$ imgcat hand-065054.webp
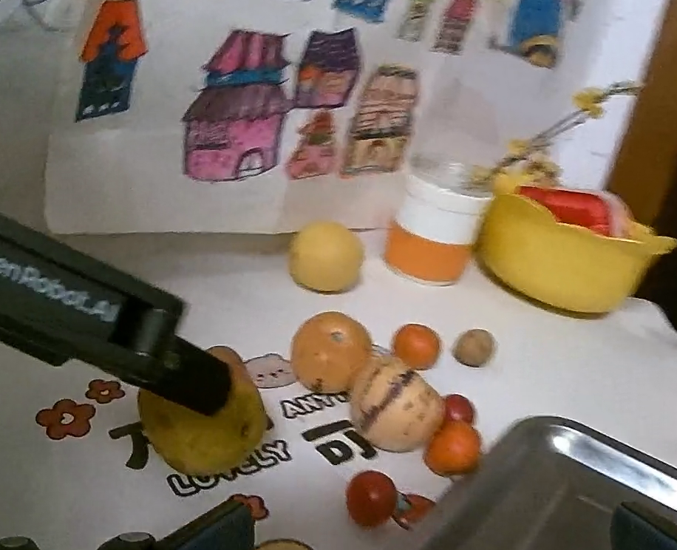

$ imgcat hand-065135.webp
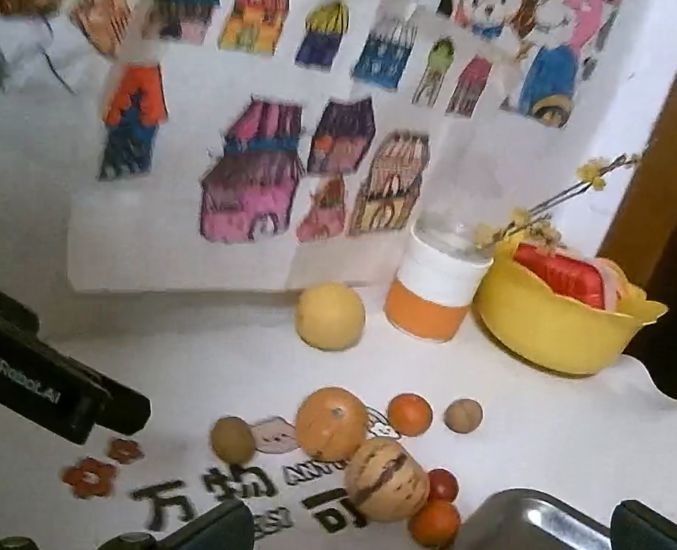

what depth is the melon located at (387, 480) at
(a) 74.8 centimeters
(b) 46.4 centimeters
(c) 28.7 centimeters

c

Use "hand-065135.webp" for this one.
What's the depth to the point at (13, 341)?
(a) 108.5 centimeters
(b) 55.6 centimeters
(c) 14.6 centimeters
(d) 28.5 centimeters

c

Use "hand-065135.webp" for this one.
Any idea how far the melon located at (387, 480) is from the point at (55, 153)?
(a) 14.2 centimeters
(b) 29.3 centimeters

b

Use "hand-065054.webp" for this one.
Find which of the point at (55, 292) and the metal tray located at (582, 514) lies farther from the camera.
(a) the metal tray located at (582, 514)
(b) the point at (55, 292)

a

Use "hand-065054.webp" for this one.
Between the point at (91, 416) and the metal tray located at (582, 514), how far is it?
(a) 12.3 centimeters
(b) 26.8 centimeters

b

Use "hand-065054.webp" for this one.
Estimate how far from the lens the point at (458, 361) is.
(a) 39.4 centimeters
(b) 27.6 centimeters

a

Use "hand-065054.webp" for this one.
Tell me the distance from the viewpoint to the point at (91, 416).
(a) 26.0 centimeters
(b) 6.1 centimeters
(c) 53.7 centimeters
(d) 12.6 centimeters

a

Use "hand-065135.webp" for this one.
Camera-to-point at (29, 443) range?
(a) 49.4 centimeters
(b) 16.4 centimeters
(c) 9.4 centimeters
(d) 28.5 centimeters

d

